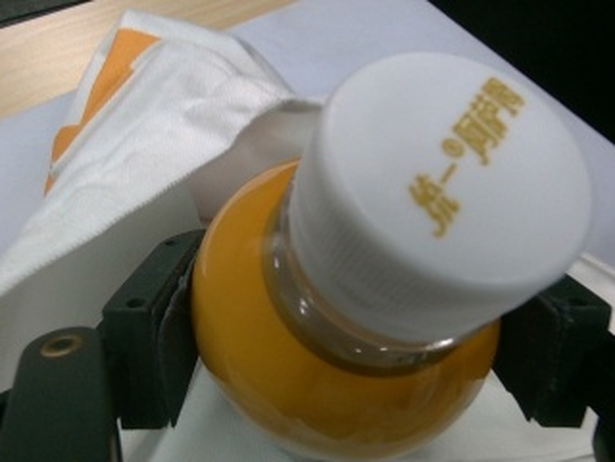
Let me know the depth of pixel 116,74. Answer in a sentence.
=> Pixel 116,74 lies at roughly 155 mm from the camera.
Let me know the depth of pixel 304,25. Answer in a sentence.
=> Pixel 304,25 lies at roughly 318 mm from the camera.
Let me know the depth of pixel 452,399. Answer in a sentence.
=> Pixel 452,399 lies at roughly 75 mm from the camera.
Let me know the depth of pixel 239,83. Answer in a sentence.
=> Pixel 239,83 lies at roughly 121 mm from the camera.
Let me know the depth of pixel 385,432. Answer in a sentence.
=> Pixel 385,432 lies at roughly 71 mm from the camera.
Let me know the depth of pixel 602,112. Answer in a sentence.
=> Pixel 602,112 lies at roughly 338 mm from the camera.
camera to pixel 404,47 distance pls
Answer in a sentence.
=> Relative to the camera, pixel 404,47 sits at a depth of 330 mm.
